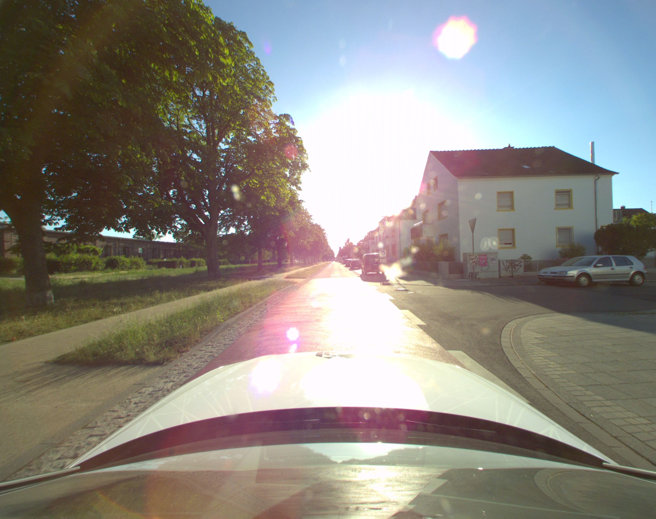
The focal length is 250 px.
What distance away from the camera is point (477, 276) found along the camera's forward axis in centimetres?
1531

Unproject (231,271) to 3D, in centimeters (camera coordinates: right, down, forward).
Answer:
(-1171, 153, 2845)

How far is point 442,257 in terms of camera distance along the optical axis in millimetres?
16467

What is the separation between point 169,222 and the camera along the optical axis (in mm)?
13888

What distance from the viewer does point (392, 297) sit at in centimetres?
911

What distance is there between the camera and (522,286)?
39.3 ft

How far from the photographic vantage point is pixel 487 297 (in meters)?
8.95

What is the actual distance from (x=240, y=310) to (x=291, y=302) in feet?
6.22

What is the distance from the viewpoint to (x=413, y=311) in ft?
23.3

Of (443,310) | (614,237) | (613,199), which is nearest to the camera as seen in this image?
(443,310)

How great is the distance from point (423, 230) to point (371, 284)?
523 inches

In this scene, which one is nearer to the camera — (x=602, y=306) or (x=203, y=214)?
(x=602, y=306)

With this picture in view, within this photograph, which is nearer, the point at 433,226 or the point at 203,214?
the point at 203,214

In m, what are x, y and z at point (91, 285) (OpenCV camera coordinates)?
(-13.60, 1.54, 13.87)

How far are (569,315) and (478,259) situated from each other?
31.1ft

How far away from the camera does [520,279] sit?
1445 cm

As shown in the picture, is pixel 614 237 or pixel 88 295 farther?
pixel 614 237

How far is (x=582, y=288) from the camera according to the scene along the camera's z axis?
34.2 ft

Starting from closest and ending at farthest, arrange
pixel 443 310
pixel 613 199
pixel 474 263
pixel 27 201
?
pixel 443 310
pixel 27 201
pixel 474 263
pixel 613 199

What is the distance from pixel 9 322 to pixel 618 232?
28.6 meters

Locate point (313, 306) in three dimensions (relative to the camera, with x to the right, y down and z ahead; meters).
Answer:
(-0.58, 1.49, 7.67)

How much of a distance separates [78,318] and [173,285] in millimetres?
6947

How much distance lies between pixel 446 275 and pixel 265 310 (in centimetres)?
1262
